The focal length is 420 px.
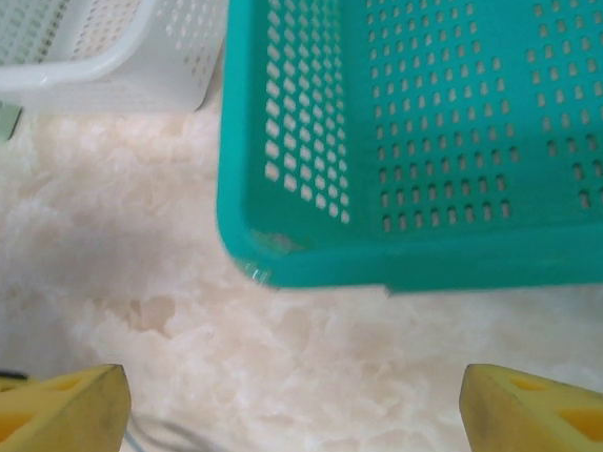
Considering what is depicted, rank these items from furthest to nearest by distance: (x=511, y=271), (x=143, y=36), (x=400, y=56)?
(x=400, y=56)
(x=143, y=36)
(x=511, y=271)

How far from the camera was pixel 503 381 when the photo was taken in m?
0.080

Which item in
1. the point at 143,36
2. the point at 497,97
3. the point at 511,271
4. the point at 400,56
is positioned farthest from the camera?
the point at 400,56

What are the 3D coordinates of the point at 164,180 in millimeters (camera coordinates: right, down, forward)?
(-104, -35, 314)

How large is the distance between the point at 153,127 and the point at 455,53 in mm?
232

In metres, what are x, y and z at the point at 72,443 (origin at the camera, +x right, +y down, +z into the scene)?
(-0.040, 0.038, 0.071)

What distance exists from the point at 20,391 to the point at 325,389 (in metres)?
0.175

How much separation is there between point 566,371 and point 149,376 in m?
0.236

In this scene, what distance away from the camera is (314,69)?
231mm

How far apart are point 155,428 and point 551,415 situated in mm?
248

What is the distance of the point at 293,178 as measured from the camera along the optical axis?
7.47 inches

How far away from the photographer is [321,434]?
0.722 ft

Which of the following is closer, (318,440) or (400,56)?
(318,440)

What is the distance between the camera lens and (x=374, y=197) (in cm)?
24.8

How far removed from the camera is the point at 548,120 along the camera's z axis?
0.227 meters

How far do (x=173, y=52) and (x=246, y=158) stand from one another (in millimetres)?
142

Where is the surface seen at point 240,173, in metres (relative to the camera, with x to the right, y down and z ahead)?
(-0.024, -0.020, 0.160)

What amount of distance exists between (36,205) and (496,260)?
0.376m

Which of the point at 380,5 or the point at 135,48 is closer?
the point at 135,48

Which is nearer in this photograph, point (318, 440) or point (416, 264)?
point (416, 264)

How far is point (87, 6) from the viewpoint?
1.367 feet

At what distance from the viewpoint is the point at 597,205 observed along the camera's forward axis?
0.206 metres

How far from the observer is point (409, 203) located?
240 millimetres
